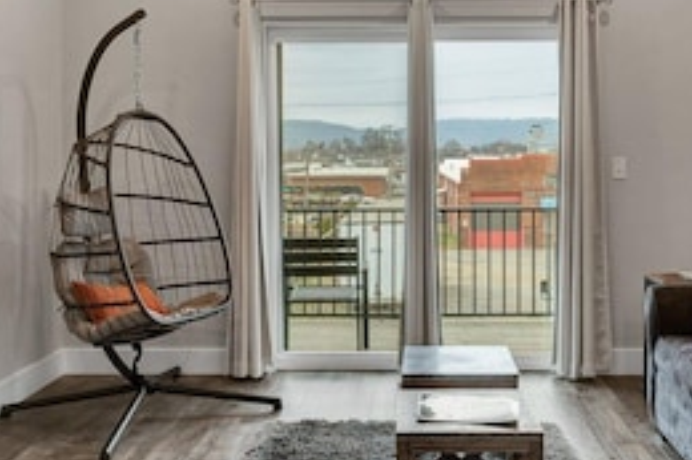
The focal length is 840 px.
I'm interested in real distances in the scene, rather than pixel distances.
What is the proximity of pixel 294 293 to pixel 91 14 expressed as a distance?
1.93 meters

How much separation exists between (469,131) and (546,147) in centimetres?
45

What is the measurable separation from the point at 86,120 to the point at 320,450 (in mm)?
2224

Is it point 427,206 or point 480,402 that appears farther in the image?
point 427,206

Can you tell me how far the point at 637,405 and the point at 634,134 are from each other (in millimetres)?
1464

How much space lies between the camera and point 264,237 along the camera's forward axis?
4.72 meters

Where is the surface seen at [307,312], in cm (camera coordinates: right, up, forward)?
(-21, -46, 497)

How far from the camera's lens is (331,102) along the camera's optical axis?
4775 mm

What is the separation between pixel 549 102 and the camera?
15.2ft

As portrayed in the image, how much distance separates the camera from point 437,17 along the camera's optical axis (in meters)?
4.56

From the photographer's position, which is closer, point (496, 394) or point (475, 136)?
point (496, 394)

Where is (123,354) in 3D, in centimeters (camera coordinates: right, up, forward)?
(-121, -67, 485)

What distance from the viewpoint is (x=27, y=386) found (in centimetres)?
452

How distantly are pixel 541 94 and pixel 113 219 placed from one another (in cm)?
240

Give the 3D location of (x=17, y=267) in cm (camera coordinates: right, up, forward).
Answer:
(-162, -17, 437)

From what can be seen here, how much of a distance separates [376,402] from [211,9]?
2.29 meters

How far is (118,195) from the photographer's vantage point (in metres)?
4.64

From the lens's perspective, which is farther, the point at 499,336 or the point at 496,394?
the point at 499,336

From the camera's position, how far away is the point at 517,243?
483cm

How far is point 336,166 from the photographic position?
4839 mm

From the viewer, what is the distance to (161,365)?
15.9ft
